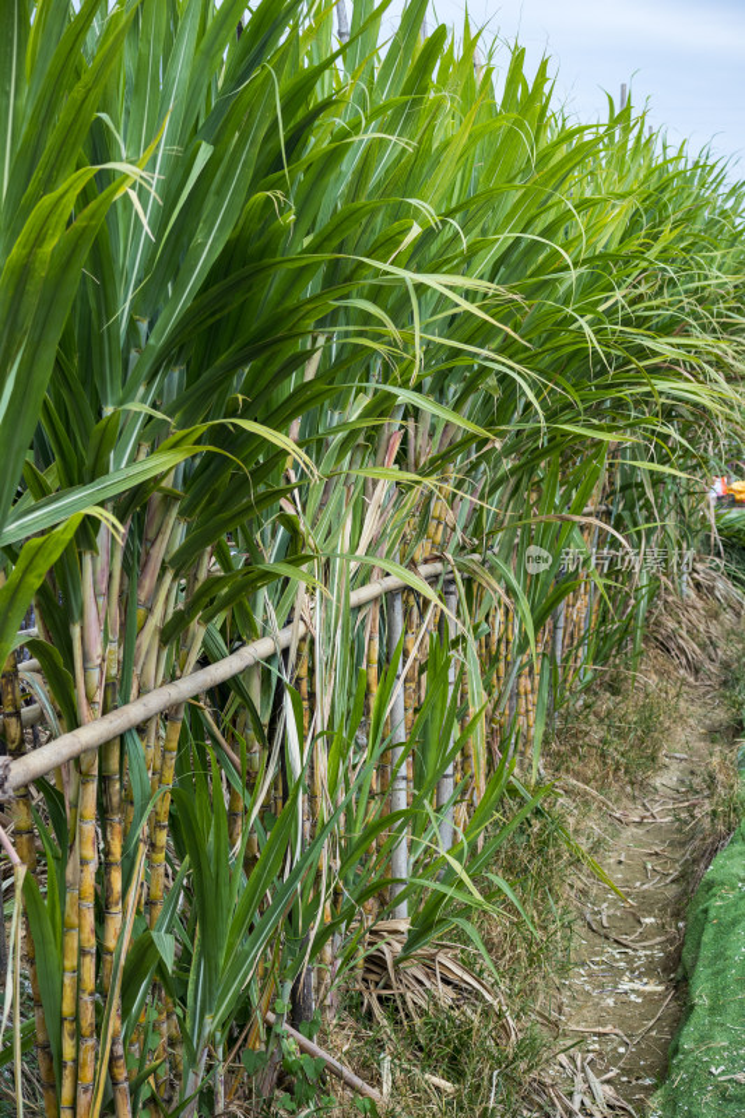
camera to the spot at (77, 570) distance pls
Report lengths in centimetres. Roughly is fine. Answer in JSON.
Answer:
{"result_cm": 274}
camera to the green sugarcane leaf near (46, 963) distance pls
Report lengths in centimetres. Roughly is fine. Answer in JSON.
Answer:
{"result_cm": 283}
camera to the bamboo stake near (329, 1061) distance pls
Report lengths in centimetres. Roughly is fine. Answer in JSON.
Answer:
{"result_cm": 353}
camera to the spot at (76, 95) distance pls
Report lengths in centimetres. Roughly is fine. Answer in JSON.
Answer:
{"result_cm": 232}
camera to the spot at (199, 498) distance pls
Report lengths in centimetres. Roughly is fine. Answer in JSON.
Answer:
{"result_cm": 293}
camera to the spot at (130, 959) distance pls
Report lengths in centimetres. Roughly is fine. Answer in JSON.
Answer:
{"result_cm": 291}
